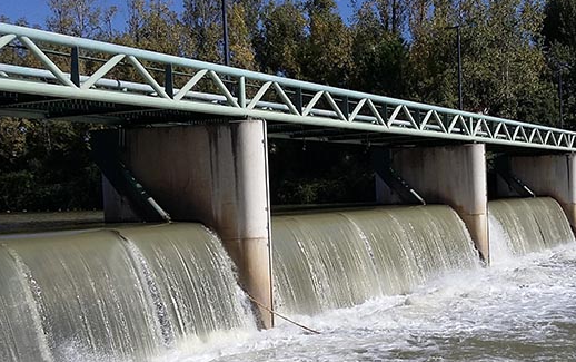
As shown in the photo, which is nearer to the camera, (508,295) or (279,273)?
(279,273)

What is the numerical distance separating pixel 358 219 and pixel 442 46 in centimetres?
2919

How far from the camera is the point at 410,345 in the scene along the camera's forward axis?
12971 millimetres

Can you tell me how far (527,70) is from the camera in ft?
149

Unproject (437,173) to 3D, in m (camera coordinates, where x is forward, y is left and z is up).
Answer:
(26.47, -5.04, 0.26)

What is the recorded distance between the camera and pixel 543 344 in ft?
42.6

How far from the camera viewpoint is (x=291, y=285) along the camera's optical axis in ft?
51.1

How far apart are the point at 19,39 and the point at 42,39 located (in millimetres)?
331

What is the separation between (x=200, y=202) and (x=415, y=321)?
15.7ft

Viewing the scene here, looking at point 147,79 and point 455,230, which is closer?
point 147,79

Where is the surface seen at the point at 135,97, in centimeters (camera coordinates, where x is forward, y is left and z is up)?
(1252, 246, 134)

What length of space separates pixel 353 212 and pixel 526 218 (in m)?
12.2

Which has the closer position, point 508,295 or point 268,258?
point 268,258

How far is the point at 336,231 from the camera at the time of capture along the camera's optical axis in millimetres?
17690

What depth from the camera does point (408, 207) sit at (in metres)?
24.0

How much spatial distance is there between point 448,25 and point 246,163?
33664mm

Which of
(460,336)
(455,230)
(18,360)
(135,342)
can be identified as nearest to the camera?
(18,360)

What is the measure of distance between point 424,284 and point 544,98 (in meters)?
30.4

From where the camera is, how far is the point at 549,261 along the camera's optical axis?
26.9 metres

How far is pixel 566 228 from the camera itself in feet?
110

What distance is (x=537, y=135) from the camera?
3560 centimetres

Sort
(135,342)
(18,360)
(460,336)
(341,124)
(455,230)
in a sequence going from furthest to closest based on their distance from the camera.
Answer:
1. (455,230)
2. (341,124)
3. (460,336)
4. (135,342)
5. (18,360)

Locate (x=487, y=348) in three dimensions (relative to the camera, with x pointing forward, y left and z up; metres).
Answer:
(12.83, -3.27, -2.74)
